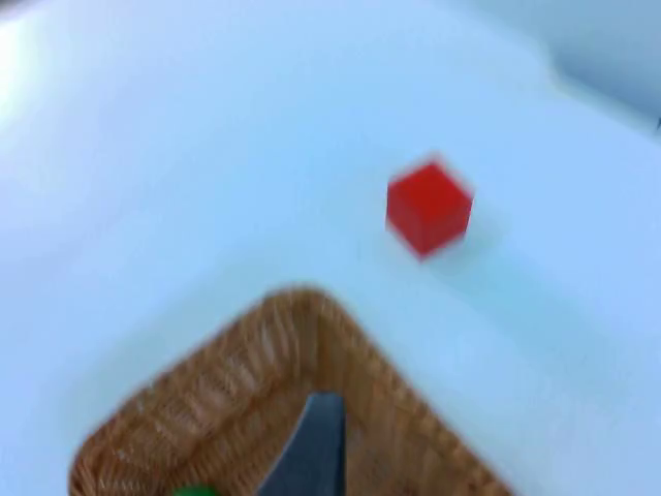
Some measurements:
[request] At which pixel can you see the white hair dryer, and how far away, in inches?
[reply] I don't see any white hair dryer in this image.
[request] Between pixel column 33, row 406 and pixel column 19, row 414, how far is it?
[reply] Around 0.4 inches, point to point.
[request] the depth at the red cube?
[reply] Depth: 18.7 inches.
